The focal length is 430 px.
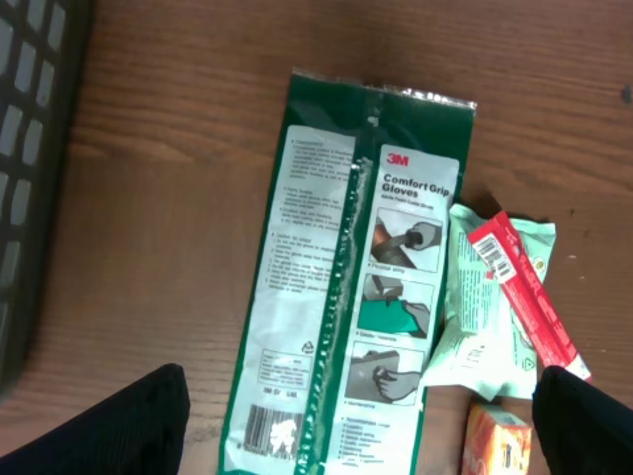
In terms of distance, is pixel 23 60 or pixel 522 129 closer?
pixel 23 60

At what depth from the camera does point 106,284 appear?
313 millimetres

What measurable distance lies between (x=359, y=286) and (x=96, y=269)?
0.18m

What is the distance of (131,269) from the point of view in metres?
0.31

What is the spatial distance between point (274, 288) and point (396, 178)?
0.378 ft

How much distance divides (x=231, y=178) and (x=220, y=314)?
3.84 inches

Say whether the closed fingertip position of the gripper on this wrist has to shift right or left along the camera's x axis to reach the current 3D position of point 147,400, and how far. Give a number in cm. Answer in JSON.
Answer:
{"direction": "left", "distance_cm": 4.2}

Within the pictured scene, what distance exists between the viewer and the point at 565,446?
77 millimetres

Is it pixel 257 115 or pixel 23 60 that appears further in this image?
pixel 257 115

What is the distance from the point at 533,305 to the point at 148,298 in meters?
0.27

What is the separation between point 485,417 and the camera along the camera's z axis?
0.27m

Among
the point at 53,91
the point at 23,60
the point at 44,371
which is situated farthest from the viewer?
the point at 44,371

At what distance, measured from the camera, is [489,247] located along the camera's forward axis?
10.79 inches

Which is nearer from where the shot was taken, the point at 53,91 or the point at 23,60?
the point at 23,60

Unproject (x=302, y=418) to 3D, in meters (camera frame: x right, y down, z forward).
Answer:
(-0.009, 0.121, 0.288)

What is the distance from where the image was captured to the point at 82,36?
1.039ft

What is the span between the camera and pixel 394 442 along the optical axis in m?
0.29

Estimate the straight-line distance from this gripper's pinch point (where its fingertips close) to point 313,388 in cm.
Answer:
20.7

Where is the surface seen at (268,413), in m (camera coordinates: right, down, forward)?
(-0.032, 0.117, 0.289)

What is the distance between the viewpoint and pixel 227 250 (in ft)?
1.03

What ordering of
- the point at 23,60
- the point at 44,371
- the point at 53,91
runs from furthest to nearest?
the point at 44,371, the point at 53,91, the point at 23,60

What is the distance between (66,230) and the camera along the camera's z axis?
316 mm

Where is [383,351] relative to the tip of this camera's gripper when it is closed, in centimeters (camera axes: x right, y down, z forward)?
(3.8, 4.5, 19.9)

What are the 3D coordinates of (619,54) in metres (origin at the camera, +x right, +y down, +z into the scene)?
(0.248, -0.150, 0.326)

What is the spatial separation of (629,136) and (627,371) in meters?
0.19

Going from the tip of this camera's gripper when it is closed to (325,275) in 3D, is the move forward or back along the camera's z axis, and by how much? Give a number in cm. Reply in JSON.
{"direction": "forward", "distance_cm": 20.4}

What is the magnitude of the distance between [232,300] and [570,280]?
0.25 m
